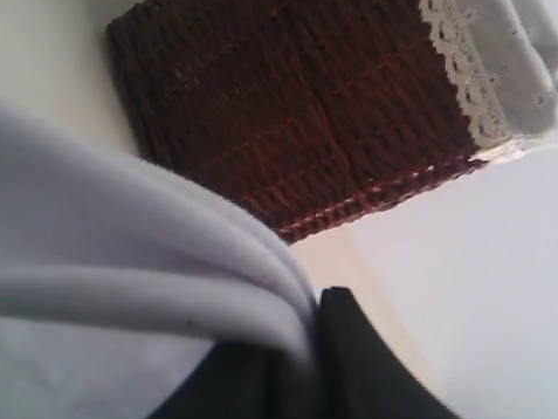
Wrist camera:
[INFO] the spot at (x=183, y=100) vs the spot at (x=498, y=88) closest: the spot at (x=498, y=88)
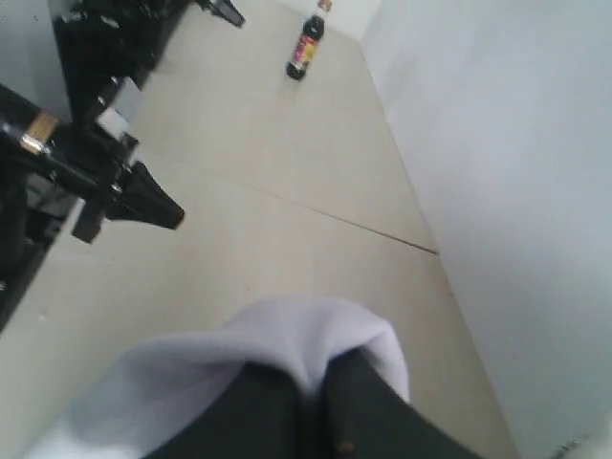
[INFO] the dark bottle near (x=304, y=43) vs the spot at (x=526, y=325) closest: the spot at (x=526, y=325)
